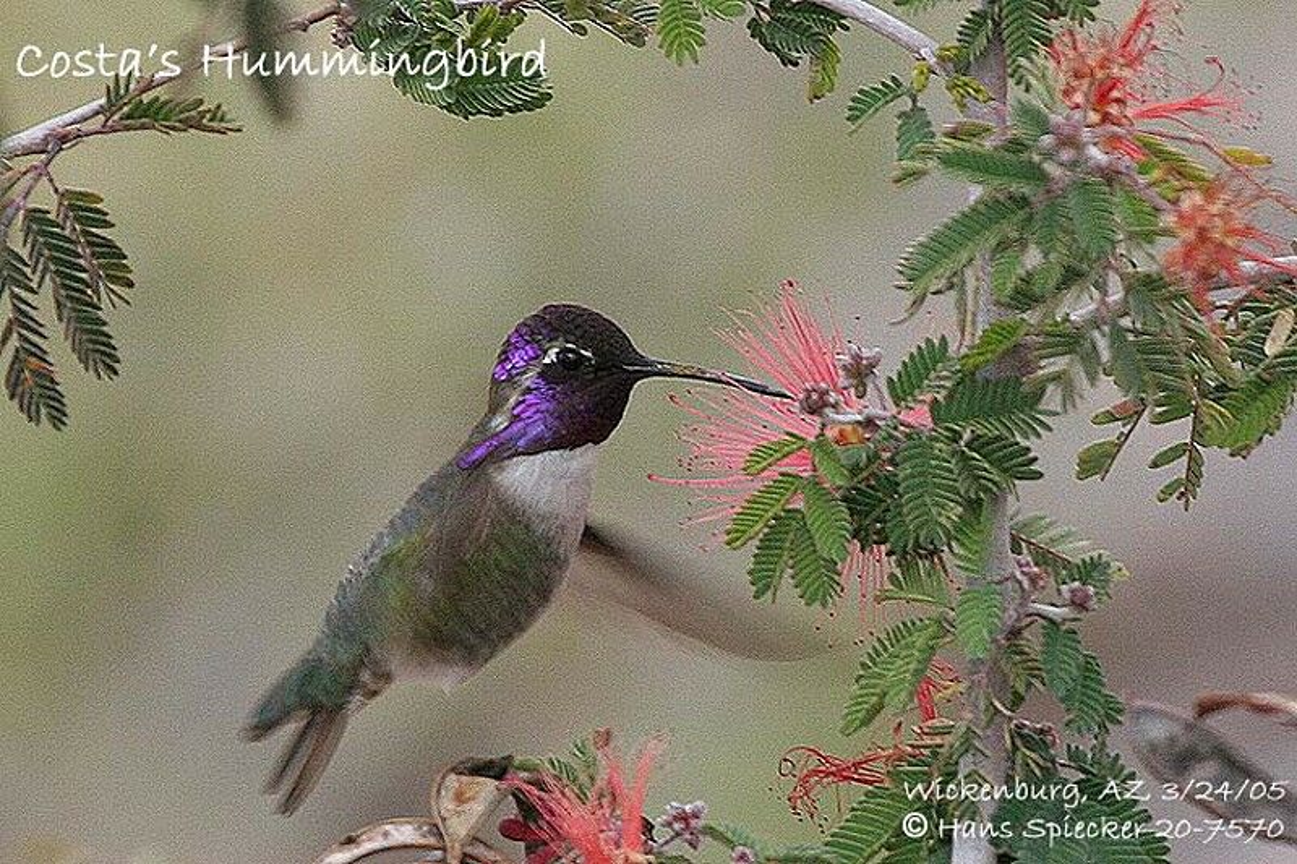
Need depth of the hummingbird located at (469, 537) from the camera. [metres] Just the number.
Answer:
0.296
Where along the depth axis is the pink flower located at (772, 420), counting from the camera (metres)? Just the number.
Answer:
0.266
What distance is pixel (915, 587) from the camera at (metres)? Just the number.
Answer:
0.258
